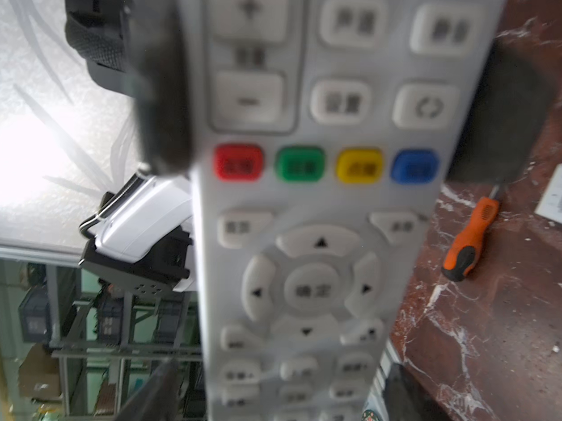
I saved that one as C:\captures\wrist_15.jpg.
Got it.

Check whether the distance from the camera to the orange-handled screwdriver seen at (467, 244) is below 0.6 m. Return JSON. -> {"value": true}
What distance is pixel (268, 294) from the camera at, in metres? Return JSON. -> {"value_m": 0.064}
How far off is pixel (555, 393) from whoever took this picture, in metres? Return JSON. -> {"value_m": 0.279}
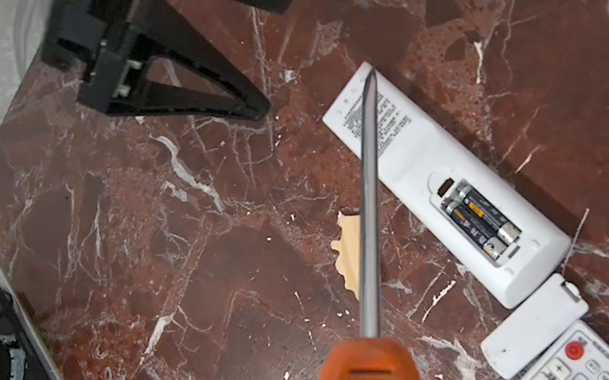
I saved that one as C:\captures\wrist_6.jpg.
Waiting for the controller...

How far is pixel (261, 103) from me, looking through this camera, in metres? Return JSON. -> {"value_m": 0.272}
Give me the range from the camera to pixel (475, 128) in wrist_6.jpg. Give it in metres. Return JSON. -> {"value_m": 0.306}
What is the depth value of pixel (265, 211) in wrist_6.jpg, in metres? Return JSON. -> {"value_m": 0.387}
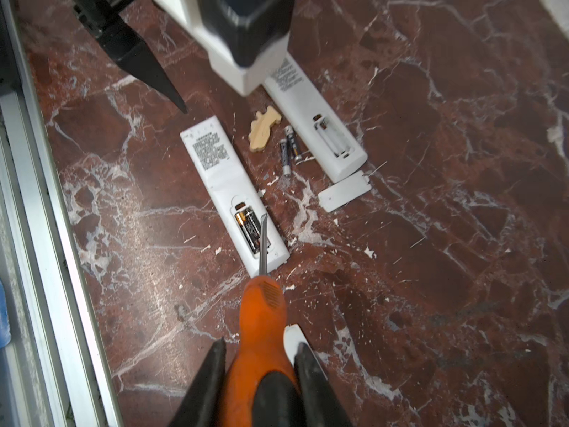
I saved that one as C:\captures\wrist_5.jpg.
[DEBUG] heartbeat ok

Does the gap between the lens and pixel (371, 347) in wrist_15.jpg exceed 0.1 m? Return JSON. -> {"value": false}
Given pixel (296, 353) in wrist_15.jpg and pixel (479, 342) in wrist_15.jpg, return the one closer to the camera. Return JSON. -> {"value": "pixel (296, 353) in wrist_15.jpg"}
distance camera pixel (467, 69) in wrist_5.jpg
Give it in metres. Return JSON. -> {"value_m": 0.362}
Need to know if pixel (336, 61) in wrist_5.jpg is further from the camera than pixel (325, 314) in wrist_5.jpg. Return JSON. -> {"value": true}
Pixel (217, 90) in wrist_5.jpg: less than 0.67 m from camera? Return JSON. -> {"value": true}
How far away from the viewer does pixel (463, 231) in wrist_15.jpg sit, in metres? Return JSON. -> {"value_m": 0.368}
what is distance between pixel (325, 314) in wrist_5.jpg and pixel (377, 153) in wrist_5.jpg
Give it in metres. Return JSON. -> {"value_m": 0.196}
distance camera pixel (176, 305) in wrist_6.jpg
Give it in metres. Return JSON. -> {"value_m": 0.420}
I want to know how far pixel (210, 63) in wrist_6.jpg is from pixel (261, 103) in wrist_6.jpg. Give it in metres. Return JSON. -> {"value_m": 0.038}
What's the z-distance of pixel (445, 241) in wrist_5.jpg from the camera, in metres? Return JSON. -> {"value_m": 0.310}
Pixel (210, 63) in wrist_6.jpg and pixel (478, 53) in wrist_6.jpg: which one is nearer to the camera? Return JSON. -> {"value": "pixel (210, 63) in wrist_6.jpg"}
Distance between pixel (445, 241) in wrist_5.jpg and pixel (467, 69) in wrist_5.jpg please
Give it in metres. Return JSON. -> {"value_m": 0.228}
